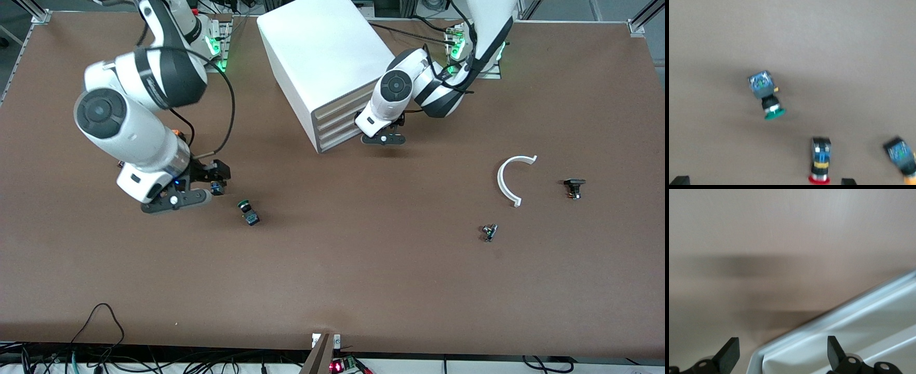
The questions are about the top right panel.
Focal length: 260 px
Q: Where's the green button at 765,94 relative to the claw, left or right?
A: Left.
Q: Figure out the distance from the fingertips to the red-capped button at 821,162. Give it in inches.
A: About 11.1 inches.
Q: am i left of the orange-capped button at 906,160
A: Yep.
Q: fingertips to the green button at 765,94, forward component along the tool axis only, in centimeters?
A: About 26.0 centimeters.
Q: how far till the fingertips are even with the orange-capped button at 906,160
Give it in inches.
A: About 10.1 inches.
